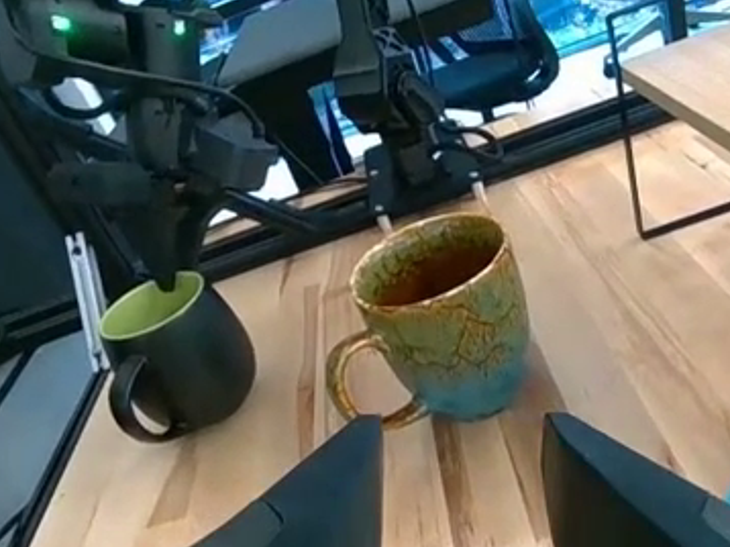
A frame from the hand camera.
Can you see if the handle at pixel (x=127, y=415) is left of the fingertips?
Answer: Yes
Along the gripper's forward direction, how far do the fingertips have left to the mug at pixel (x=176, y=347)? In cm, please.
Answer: 34.1
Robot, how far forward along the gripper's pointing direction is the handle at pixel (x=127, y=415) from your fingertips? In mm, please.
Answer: 321
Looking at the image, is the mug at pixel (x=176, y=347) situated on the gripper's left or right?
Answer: left
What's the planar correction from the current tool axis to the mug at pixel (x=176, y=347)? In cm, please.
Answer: 17.9 left, 12.4 down
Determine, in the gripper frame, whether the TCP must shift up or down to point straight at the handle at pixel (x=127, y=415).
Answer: down
